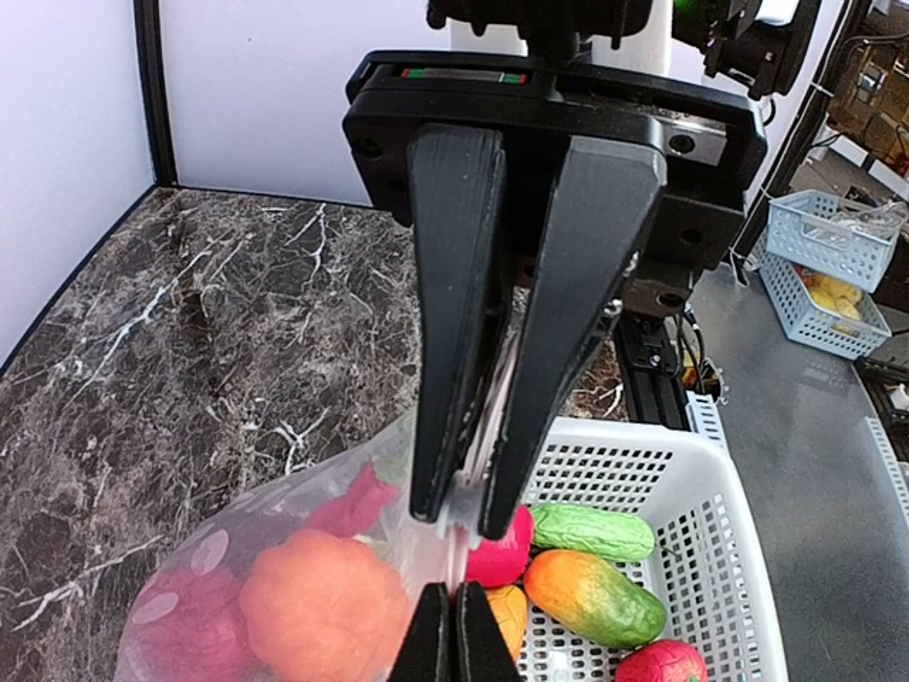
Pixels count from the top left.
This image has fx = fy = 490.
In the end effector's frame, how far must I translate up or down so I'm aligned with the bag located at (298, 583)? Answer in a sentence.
It's 8.4 cm down in the gripper's frame.
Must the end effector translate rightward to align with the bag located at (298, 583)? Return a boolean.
false
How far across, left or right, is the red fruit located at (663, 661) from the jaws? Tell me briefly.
Something like 15.0 cm to the right.
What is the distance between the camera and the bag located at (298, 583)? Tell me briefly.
About 18.7 cm.
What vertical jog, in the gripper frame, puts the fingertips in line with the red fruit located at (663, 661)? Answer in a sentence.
Moving 22.1 cm down aligns it.
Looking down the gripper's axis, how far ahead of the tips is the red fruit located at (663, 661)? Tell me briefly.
9.0 cm forward.
